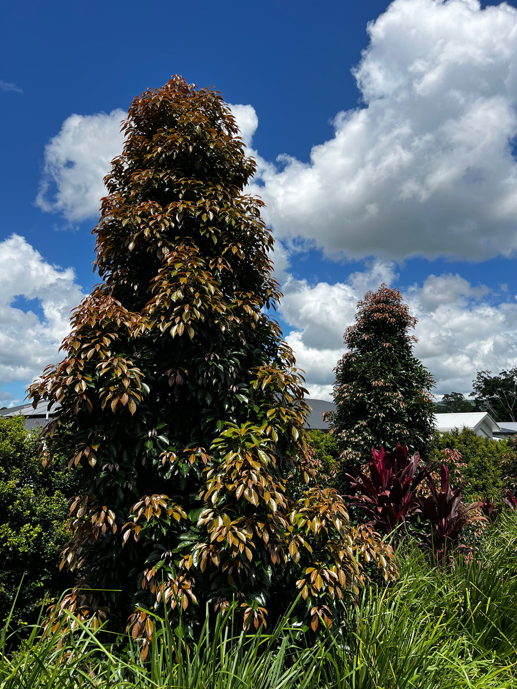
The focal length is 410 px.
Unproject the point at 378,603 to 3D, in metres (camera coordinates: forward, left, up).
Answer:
(3.01, -0.88, -1.90)

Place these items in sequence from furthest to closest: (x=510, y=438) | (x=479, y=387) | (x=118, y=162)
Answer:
(x=479, y=387) > (x=510, y=438) > (x=118, y=162)

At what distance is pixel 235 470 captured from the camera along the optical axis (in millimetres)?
2863

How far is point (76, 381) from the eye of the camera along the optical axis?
3.09 metres

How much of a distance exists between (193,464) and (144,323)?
1196 mm

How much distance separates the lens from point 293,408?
142 inches

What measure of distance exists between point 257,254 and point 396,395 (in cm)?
569

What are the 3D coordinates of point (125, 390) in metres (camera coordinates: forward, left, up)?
(3.04, 0.98, -0.34)

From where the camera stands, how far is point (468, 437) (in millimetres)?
18469

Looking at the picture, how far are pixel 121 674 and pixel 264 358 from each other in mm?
2494

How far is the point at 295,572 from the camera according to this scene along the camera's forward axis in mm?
3076

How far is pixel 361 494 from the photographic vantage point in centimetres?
589

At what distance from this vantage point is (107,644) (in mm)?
2807

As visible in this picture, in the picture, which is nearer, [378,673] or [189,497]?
[378,673]

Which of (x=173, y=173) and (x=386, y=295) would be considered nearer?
(x=173, y=173)

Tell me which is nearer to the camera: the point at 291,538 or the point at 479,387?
the point at 291,538

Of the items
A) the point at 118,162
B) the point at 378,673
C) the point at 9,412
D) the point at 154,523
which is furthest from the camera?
the point at 9,412

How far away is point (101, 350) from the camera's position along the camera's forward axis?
3.17 m

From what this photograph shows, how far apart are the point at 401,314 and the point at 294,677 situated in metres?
8.52

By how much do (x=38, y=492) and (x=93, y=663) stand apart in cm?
452

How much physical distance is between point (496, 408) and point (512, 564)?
74819 millimetres

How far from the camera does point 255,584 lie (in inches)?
114

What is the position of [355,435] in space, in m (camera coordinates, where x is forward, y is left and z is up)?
(9.04, -2.13, -2.02)
